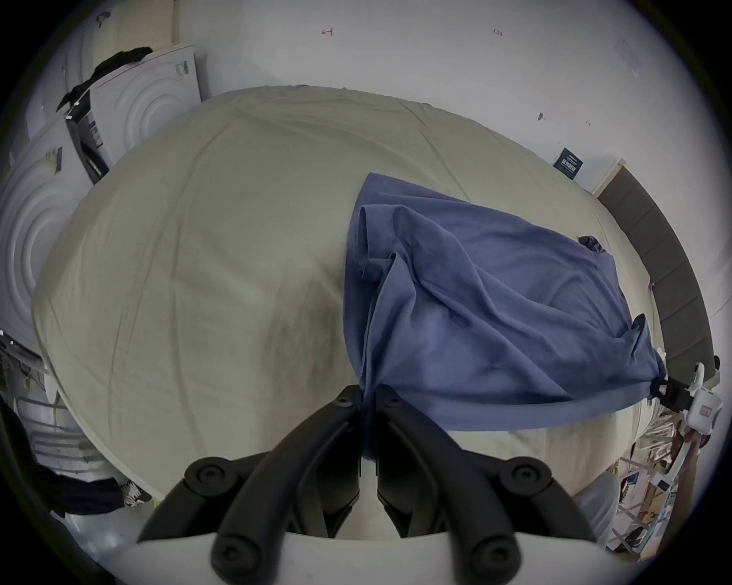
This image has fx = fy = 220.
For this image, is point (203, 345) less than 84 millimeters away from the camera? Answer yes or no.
No.
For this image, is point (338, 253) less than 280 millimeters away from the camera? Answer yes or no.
Yes.
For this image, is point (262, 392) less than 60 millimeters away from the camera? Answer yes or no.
No.
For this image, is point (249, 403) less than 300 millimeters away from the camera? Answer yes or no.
Yes.
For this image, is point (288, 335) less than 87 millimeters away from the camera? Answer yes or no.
No.
